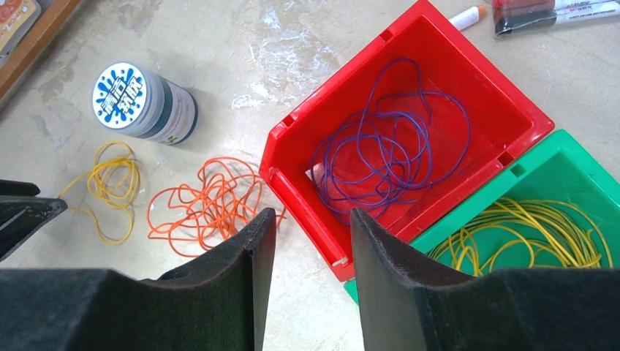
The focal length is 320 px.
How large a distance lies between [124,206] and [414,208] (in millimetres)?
310

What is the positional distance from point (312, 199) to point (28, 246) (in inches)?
14.62

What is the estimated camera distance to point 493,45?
270mm

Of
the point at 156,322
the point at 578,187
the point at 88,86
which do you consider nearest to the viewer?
the point at 156,322

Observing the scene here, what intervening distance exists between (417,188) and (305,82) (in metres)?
0.146

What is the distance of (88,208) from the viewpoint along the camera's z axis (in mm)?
365

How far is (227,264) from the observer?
81 millimetres

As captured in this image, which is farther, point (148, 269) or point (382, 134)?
point (148, 269)

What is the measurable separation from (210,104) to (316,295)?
22.1 centimetres

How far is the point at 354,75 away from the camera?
0.221m

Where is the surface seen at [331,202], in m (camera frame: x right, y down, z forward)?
(0.014, 0.021, 0.294)

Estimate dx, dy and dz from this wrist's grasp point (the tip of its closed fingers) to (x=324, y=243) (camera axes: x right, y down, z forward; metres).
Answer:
(0.008, 0.036, 0.110)

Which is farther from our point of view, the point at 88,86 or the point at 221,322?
the point at 88,86

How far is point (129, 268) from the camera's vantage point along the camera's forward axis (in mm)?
347

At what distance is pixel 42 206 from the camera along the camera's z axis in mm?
306

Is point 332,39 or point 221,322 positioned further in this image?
point 332,39

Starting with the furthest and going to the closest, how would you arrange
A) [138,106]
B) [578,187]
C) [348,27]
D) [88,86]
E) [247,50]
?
1. [88,86]
2. [247,50]
3. [348,27]
4. [138,106]
5. [578,187]

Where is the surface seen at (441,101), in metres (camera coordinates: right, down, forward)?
(0.109, -0.069, 0.274)

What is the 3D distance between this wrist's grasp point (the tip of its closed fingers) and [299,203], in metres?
0.109

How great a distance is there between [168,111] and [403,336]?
293 millimetres

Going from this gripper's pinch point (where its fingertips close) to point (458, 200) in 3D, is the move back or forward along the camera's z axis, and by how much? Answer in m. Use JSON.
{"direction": "forward", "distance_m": 0.048}

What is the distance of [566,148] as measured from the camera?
18.3 cm

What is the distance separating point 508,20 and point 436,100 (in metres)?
0.084

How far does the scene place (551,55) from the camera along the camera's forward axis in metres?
0.259

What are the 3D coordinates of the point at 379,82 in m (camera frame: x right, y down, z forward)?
(0.050, -0.078, 0.253)

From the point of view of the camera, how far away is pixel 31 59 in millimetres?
376

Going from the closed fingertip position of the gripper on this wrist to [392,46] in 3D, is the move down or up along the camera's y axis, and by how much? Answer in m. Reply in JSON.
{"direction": "up", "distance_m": 0.108}
